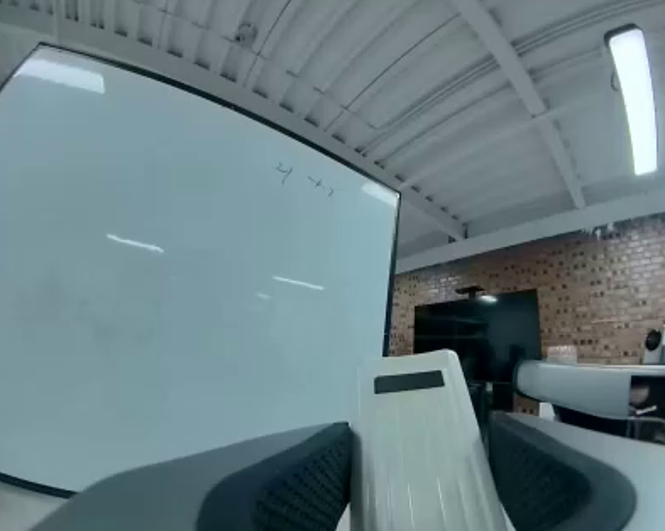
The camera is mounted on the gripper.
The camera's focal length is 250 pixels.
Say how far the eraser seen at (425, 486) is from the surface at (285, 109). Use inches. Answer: 82.3 inches
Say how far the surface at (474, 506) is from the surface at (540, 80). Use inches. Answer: 73.5 inches
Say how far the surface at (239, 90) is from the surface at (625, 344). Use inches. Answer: 130.8 inches
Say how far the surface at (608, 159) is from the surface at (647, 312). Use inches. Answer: 49.4 inches
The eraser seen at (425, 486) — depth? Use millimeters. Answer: 63 millimeters
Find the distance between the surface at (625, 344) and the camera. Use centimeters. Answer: 102.2 centimeters
